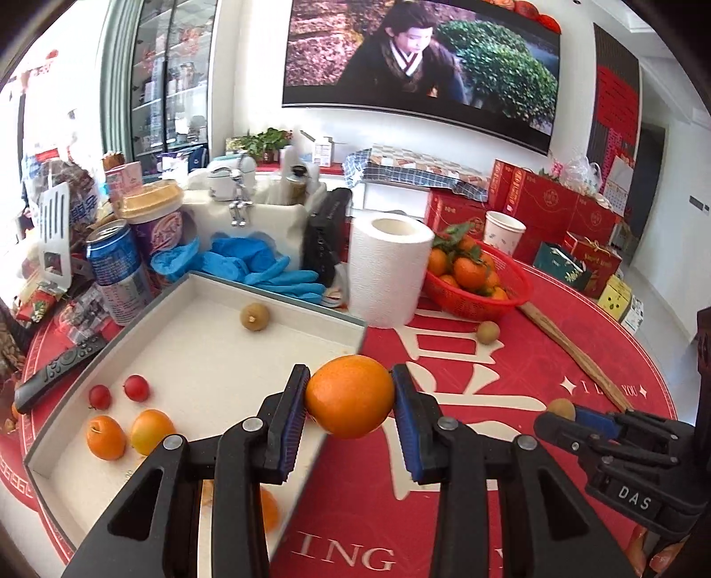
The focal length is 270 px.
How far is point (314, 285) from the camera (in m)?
0.296
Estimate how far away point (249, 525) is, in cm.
4.0
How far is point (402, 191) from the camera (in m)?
1.507
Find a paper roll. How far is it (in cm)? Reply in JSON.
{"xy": [389, 251], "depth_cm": 22.9}
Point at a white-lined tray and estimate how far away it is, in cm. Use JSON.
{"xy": [211, 372], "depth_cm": 21.1}
